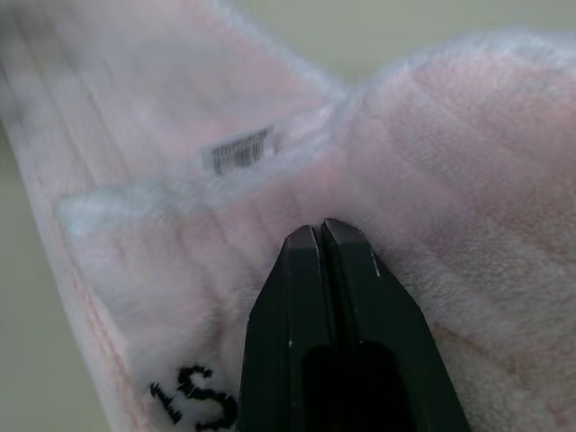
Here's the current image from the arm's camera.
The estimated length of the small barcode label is 1.8 cm.
